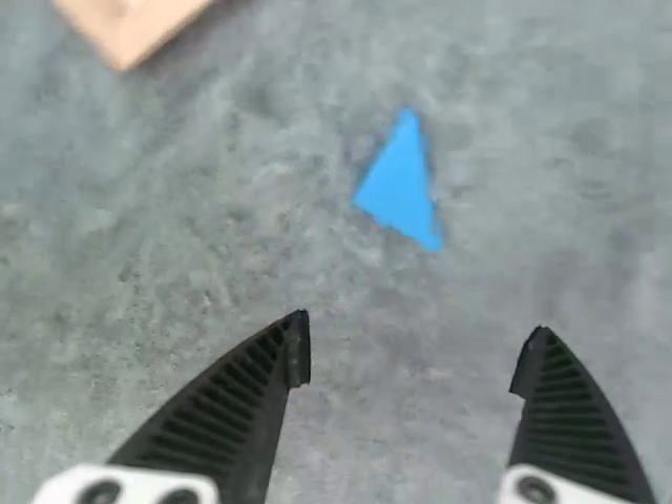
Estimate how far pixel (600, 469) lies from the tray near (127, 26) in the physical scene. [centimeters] about 15 cm
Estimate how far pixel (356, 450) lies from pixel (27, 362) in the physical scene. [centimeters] about 15 cm
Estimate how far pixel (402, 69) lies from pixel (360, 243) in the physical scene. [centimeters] about 6 cm
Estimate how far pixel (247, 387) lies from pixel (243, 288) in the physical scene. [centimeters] about 9 cm
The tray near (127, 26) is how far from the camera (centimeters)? about 13 cm
